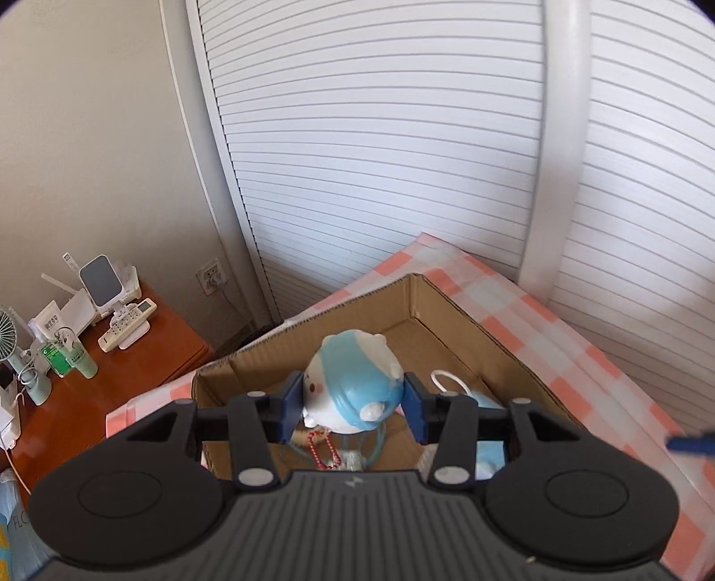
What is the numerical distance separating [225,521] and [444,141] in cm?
47.3

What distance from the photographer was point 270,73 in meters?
0.510

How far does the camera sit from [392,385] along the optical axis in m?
0.128

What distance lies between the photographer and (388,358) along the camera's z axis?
0.444 feet

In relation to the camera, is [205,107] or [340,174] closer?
[340,174]

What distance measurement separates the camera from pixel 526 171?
1.190 feet

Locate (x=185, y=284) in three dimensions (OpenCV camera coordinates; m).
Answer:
(-0.477, -0.045, 0.864)

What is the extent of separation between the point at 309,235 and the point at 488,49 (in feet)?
1.798

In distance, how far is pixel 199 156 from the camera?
73.6 cm

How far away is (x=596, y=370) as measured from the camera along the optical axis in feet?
0.971

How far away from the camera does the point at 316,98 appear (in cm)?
49.5

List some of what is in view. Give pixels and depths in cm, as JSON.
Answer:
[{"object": "blue-white plush toy", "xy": [353, 387], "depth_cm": 12.4}]

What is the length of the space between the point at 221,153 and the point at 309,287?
429 millimetres

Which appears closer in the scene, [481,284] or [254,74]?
[481,284]

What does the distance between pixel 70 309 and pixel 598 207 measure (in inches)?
36.33

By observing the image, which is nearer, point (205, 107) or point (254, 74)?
point (254, 74)

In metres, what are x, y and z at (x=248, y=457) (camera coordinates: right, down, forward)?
(-0.023, 0.035, 0.066)

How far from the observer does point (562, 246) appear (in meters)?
0.351
